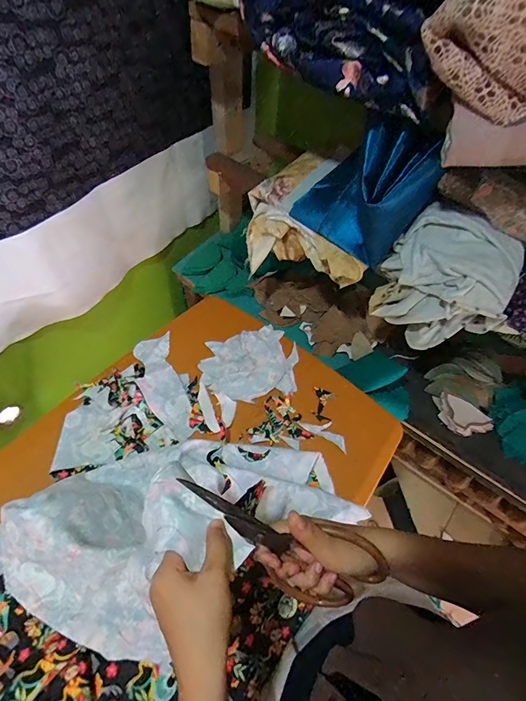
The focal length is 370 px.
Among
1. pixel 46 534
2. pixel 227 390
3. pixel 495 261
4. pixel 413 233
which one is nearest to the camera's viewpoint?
pixel 46 534

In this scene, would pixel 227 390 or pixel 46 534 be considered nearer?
pixel 46 534

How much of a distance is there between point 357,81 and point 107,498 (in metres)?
0.627

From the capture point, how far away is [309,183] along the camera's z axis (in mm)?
642

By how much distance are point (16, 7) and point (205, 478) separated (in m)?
0.670

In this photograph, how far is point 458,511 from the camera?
1.156 meters

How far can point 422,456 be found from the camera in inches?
35.09

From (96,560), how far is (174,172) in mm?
780

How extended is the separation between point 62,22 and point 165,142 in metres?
0.267

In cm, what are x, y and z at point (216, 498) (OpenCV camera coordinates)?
(-4.3, 13.7, 33.9)

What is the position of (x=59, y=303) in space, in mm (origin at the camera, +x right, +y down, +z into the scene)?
(-418, -96, 756)

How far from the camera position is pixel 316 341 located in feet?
2.736

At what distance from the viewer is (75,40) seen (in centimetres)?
54.6

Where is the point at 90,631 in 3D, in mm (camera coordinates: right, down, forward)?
(-197, 321, 419)

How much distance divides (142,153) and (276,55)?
1.226 ft

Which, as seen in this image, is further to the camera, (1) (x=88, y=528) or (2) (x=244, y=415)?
(2) (x=244, y=415)

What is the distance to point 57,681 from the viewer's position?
0.416m

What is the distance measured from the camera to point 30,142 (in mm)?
563

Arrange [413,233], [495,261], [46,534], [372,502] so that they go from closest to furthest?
[46,534]
[495,261]
[413,233]
[372,502]

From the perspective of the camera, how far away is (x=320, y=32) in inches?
17.90

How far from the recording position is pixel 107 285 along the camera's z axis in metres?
0.829

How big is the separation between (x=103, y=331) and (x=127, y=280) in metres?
0.155

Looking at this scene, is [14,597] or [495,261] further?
[495,261]
